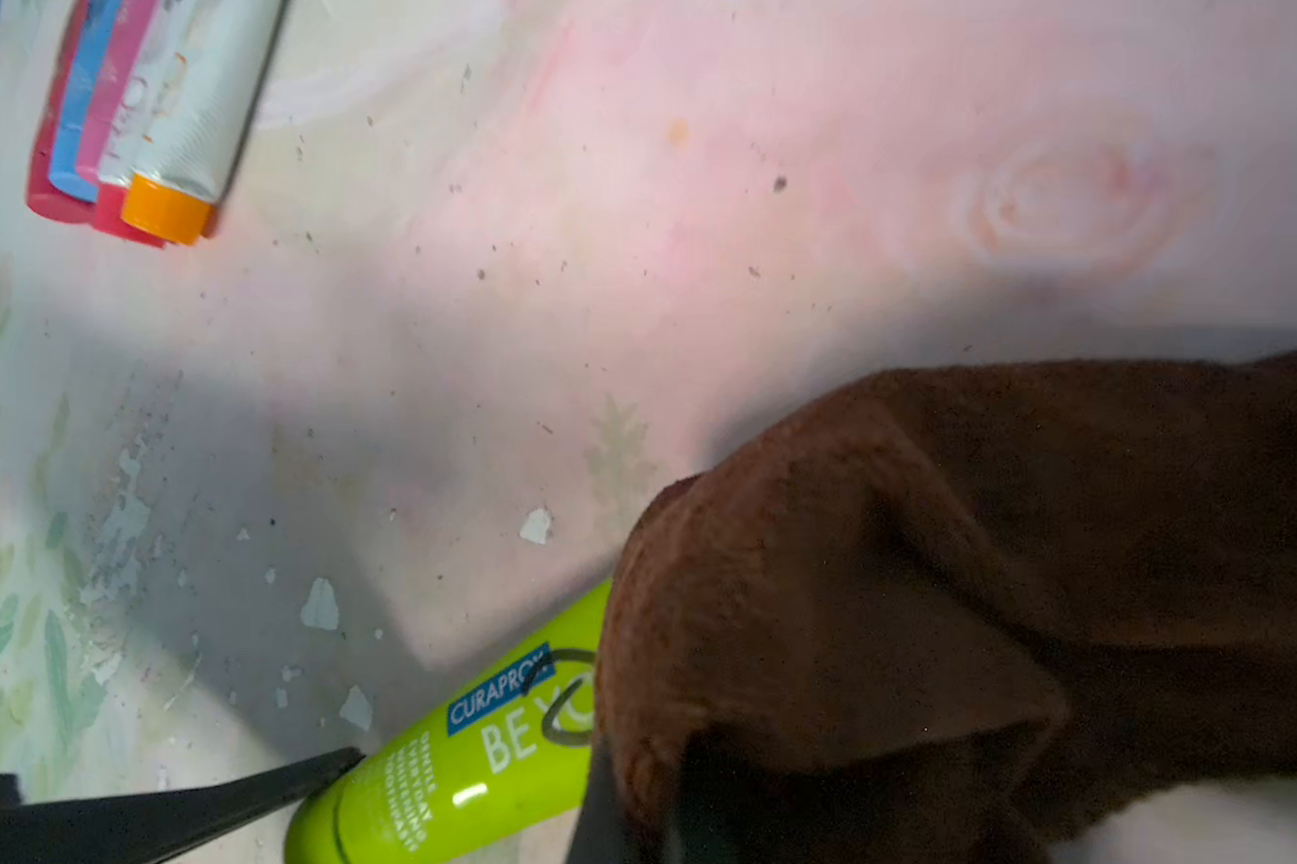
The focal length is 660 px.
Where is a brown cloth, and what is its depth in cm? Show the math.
Location: (1081, 585)
Edges: (1068, 362), (1093, 820)
Span in the image = sqrt((1093 - 1068)^2 + (820 - 362)^2) = 459 px
True span: about 7.3 cm
Distance = focal length * true span / span in the image = 660 * 7.3 / 459 = 10.5 cm
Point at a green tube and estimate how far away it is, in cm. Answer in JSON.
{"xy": [490, 768], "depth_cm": 13.7}
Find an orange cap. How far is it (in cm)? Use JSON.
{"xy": [165, 212], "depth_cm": 26.9}
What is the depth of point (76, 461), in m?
0.344
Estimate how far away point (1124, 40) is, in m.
0.123
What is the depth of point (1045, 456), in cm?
9.8
